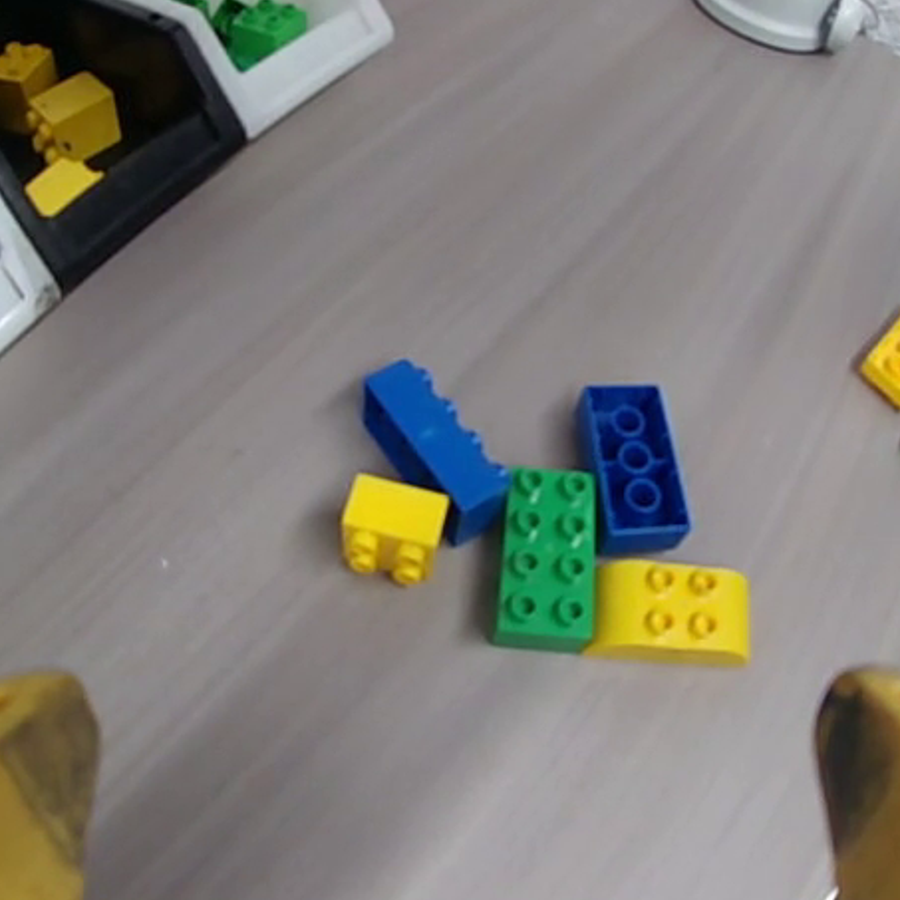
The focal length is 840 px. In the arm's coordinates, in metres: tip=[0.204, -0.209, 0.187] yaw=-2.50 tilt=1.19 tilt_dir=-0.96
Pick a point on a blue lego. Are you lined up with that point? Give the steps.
Blue lego: pixel (410, 418)
Spot straight below the gripper: (402, 850)
Error right in the picture: about -0.001 m
Error up in the picture: about 0.147 m
Picture right, in the arm's axes = (cos(yaw), sin(yaw)) = (cos(-2.50), sin(-2.50)) = (-0.801, -0.598)
Picture up, in the arm's axes = (-sin(yaw), cos(yaw)) = (0.598, -0.801)
Move = error right * picture right + error up * picture up = -0.001 * (-0.801, -0.598) + 0.147 * (0.598, -0.801) = (0.089, -0.117) m
New position = tip + move = (0.204, -0.209) + (0.089, -0.117) = (0.293, -0.326) m
Distance to move = sqrt(0.089^2 + (-0.117)^2) = 0.147 m
Lined up (within 0.02 m)? 0.147 >= 0.02, so no
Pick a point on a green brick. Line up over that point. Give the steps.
Green brick: pixel (547, 549)
Spot straight below the gripper: (402, 850)
Error right in the picture: about 0.048 m
Error up in the picture: about 0.104 m
Picture right, in the arm's axes = (cos(yaw), sin(yaw)) = (cos(-2.50), sin(-2.50)) = (-0.801, -0.598)
Picture up, in the arm's axes = (-sin(yaw), cos(yaw)) = (0.598, -0.801)
Move = error right * picture right + error up * picture up = 0.048 * (-0.801, -0.598) + 0.104 * (0.598, -0.801) = (0.024, -0.112) m
New position = tip + move = (0.204, -0.209) + (0.024, -0.112) = (0.228, -0.321) m
Distance to move = sqrt(0.024^2 + (-0.112)^2) = 0.115 m
Lined up already (within 0.02 m)? 0.115 >= 0.02, so no
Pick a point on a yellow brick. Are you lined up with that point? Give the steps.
Yellow brick: pixel (658, 610)
Spot straight below the gripper: (402, 850)
Error right in the picture: about 0.085 m
Error up in the picture: about 0.079 m
Picture right, in the arm's axes = (cos(yaw), sin(yaw)) = (cos(-2.50), sin(-2.50)) = (-0.801, -0.598)
Picture up, in the arm's axes = (-sin(yaw), cos(yaw)) = (0.598, -0.801)
Move = error right * picture right + error up * picture up = 0.085 * (-0.801, -0.598) + 0.079 * (0.598, -0.801) = (-0.021, -0.114) m
New position = tip + move = (0.204, -0.209) + (-0.021, -0.114) = (0.183, -0.323) m
Distance to move = sqrt((-0.021)^2 + (-0.114)^2) = 0.116 m
Lined up (within 0.02 m)? 0.116 >= 0.02, so no
